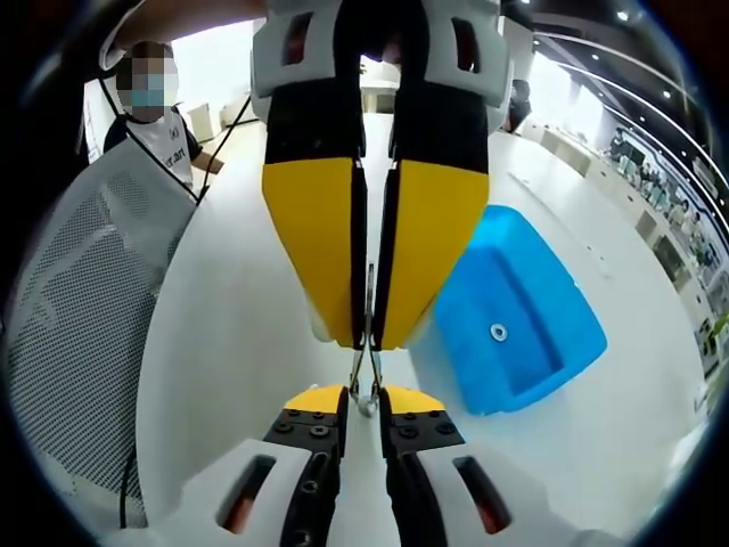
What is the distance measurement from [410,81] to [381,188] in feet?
0.907

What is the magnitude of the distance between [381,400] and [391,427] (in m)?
0.021

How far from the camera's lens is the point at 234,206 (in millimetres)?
273

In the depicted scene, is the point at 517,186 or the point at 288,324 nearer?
the point at 288,324

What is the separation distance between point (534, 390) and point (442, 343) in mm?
81

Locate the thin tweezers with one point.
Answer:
[370,309]

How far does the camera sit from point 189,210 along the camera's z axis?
0.865 ft

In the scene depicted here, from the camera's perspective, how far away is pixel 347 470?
109 millimetres

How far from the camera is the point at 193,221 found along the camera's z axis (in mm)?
252

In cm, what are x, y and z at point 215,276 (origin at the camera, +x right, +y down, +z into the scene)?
(-14.3, -0.2, 19.7)

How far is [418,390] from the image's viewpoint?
14.5cm

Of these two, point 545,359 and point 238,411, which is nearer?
point 238,411

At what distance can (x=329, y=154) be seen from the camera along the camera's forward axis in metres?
0.047

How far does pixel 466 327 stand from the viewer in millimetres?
137

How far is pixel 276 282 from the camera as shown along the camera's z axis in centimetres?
19.7

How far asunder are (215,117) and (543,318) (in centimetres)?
435.3

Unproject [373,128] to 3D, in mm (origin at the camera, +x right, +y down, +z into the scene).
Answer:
(15, -379, 523)
